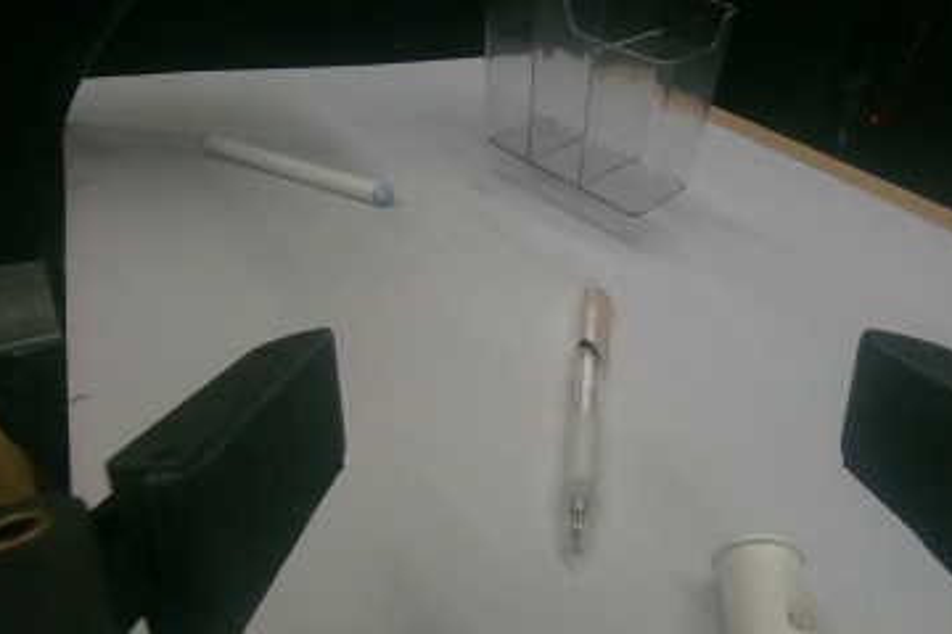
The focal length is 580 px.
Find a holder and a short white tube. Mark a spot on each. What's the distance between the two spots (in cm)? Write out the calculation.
Holder: pixel (606, 99), depth ≈ 31.4 cm
Short white tube: pixel (762, 585), depth ≈ 15.5 cm
Offset in the image plane ≈ 19.4 cm
Depth offset = 31.4 − 15.5 = 15.9 cm
Total distance = √(offset in the image plane² + depth offset²) = √(19.4² + 15.9²) = 25.1 cm
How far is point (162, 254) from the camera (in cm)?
29.0
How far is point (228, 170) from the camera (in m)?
0.371
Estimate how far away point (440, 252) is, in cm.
31.6
